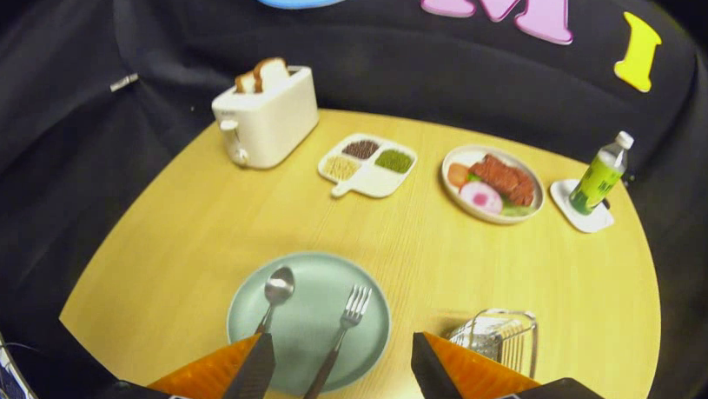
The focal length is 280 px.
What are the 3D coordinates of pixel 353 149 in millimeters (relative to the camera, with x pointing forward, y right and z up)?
(575, -2, 119)

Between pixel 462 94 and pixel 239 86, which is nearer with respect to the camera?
pixel 239 86

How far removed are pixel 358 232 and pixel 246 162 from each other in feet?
0.91

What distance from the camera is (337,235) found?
42.7cm

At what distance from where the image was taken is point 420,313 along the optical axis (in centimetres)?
32.9

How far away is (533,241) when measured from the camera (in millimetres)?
406

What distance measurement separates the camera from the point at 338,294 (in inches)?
13.55

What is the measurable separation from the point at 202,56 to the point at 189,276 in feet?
2.24

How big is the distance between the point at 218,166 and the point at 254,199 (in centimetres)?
16.4

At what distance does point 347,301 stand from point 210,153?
19.99 inches

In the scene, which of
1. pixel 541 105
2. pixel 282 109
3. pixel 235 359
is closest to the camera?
pixel 235 359

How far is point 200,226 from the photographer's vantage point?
0.44 meters

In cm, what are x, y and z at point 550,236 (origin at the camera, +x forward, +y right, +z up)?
(40.9, 34.4, -6.4)

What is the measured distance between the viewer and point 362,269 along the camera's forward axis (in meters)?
0.35

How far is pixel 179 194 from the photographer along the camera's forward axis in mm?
502

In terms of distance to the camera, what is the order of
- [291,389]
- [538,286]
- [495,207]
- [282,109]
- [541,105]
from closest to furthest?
[291,389] < [538,286] < [495,207] < [282,109] < [541,105]

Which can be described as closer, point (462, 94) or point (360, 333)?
point (360, 333)

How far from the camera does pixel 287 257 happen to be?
14.24 inches

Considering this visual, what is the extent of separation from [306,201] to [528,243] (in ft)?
1.27

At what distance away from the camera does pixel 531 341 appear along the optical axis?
0.901 ft

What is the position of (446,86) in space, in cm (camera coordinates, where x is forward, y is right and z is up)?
(58.6, 21.2, 30.3)

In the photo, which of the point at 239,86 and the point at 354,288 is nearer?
the point at 354,288

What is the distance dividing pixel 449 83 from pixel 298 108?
1.122 feet
